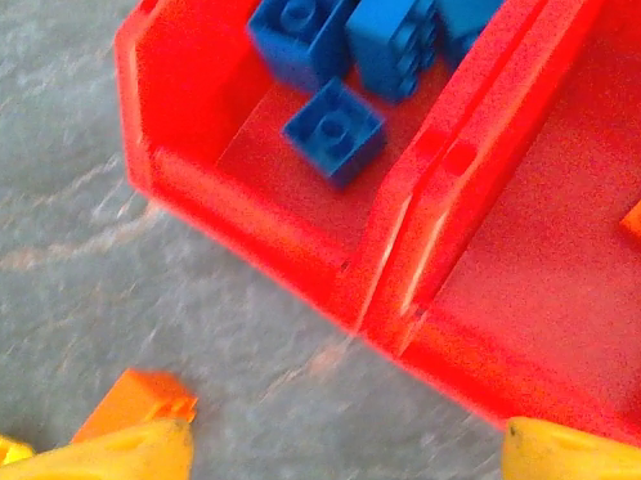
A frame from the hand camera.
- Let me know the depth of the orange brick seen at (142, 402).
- Its depth is about 0.189 m.
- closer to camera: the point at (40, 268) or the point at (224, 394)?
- The point at (224, 394), it seems.
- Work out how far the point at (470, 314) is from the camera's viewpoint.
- I'd estimate 0.197 m.
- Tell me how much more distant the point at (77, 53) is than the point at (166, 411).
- I'd say 0.094 m.
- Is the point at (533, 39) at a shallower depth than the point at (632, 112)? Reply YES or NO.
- YES
